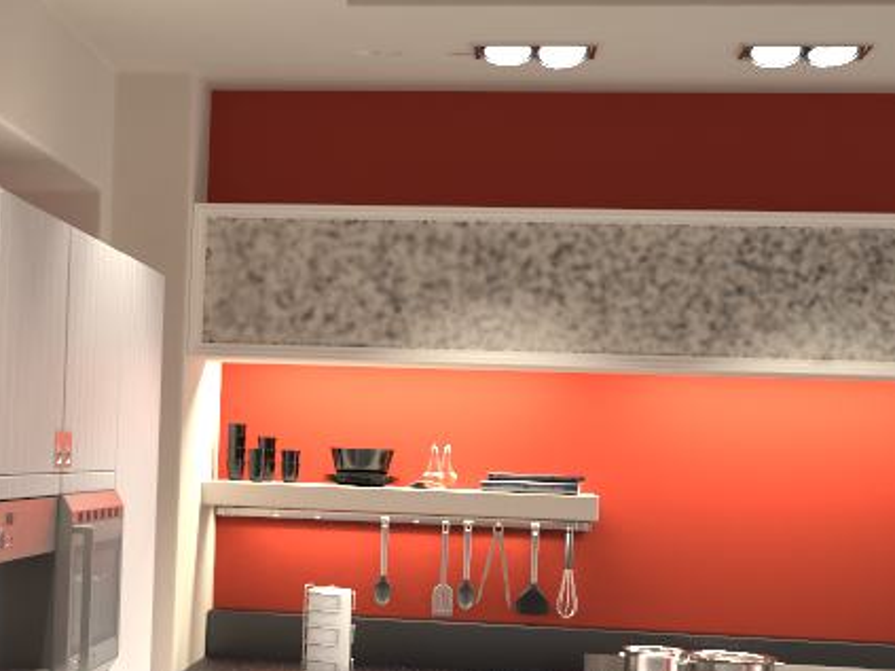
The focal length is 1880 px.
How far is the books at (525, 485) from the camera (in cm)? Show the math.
Edge pixels: (480, 483), (580, 485)
Physical span ≈ 35.1 cm
Span in the image = √((580 - 480)² + (485 - 483)²) = 100 px
Distance from the camera = focal length · physical span / span in the image = 1880 · 35.1 / 100 = 659.9 cm
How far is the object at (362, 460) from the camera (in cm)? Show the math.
Edge pixels: (331, 455), (393, 456)
Physical span ≈ 22.1 cm
Span in the image = √((393 - 331)² + (456 - 455)²) = 62 px
Distance from the camera = focal length · physical span / span in the image = 1880 · 22.1 / 62 = 670.1 cm
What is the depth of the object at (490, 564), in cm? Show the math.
Edge pixels: (496, 524), (482, 606)
Physical span ≈ 30.0 cm
Span in the image = √((496 - 482)² + (606 - 524)²) = 83 px
Distance from the camera = focal length · physical span / span in the image = 1880 · 30.0 / 83 = 679.5 cm
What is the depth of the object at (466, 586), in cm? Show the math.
Edge pixels: (466, 519), (466, 610)
Physical span ≈ 32.7 cm
Span in the image = 610 - 519 = 91 px
Distance from the camera = focal length · physical span / span in the image = 1880 · 32.7 / 91 = 675.6 cm
